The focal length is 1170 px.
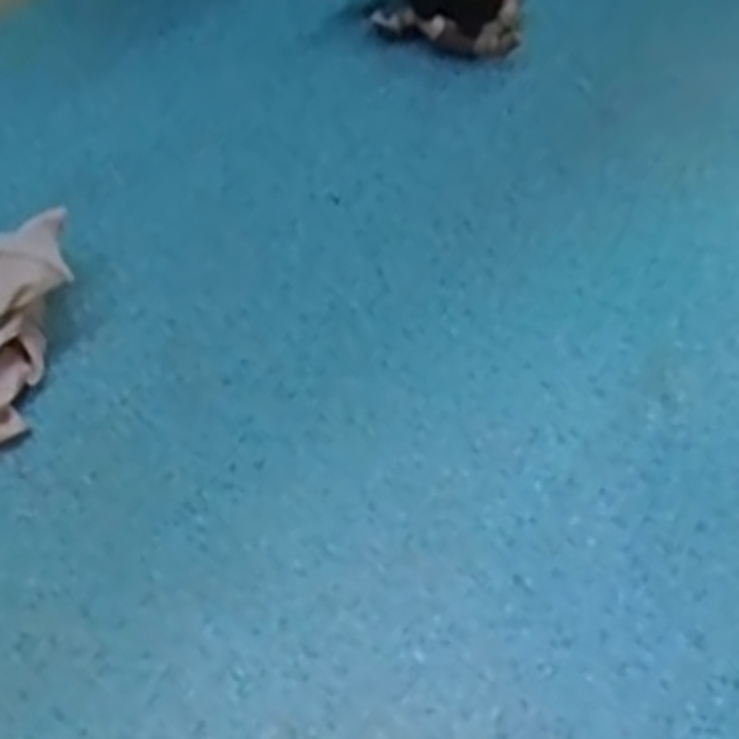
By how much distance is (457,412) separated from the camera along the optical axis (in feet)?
1.226

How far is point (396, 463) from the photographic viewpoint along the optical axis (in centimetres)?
36.3

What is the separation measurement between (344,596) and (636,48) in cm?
25.4

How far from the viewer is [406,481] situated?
36.0cm

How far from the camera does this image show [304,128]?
0.449m

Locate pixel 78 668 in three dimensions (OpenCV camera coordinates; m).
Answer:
(-0.081, 0.083, 0.326)

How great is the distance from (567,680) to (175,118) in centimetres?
26.1

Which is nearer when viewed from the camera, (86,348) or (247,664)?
(247,664)

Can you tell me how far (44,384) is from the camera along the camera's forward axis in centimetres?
37.7

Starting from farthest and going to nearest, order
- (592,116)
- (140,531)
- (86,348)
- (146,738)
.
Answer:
(592,116) > (86,348) > (140,531) > (146,738)

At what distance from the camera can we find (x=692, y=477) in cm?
35.6

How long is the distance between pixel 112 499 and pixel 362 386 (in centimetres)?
8.7

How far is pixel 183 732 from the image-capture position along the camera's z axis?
31.6 cm

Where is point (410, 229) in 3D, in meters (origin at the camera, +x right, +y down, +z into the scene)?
(0.015, -0.050, 0.419)

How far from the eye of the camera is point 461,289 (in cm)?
40.3

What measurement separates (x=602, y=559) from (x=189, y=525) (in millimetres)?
123

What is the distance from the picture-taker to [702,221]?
0.410 meters

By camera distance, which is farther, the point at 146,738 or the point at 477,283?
the point at 477,283

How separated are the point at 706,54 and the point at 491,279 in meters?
0.141

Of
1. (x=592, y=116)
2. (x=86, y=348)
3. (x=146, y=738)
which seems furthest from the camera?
(x=592, y=116)

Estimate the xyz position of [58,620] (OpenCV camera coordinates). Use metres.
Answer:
(-0.089, 0.072, 0.334)

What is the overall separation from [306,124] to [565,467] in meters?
0.176

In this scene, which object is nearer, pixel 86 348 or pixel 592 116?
pixel 86 348
